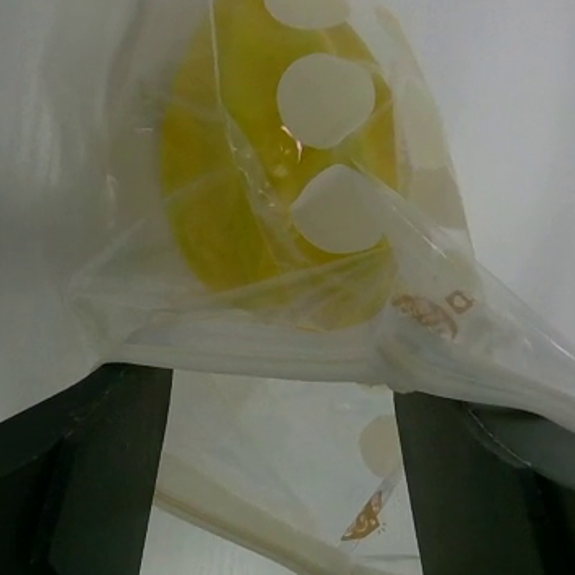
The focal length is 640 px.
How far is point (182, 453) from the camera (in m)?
0.187
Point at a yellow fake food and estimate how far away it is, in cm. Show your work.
Location: (281, 98)
Endpoints: (162, 139), (397, 157)
Size in the image = √((397 - 162)² + (157 - 139)²) = 236 px
Physical size ≈ 5.7 cm
Depth = focal length × physical size / size in the image = 640 × 5.7 / 236 = 15.5 cm
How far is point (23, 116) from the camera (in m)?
0.142
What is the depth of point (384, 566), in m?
0.256
